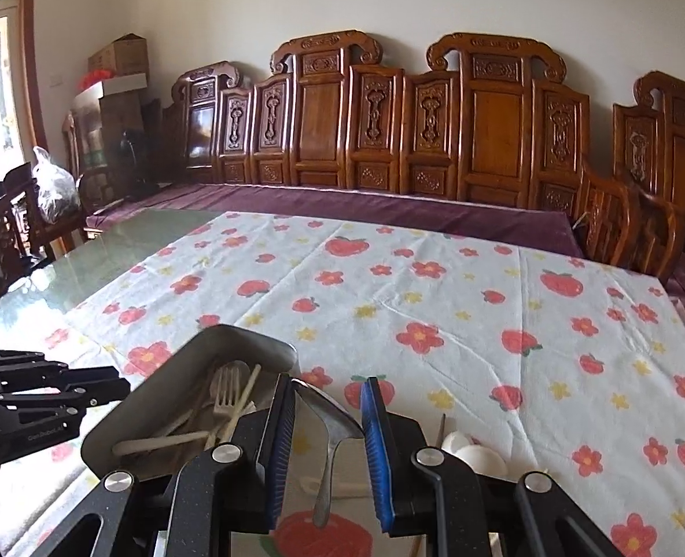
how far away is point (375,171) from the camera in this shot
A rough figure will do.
Somewhere near 134cm.
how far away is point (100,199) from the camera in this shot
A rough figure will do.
Somewhere near 149cm.
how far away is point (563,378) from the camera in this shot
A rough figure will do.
Somewhere near 33cm.
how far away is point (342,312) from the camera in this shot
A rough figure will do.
Somewhere near 47cm.
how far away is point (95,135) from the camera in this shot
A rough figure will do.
Somewhere near 153cm.
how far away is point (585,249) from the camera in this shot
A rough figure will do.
Somewhere near 87cm.
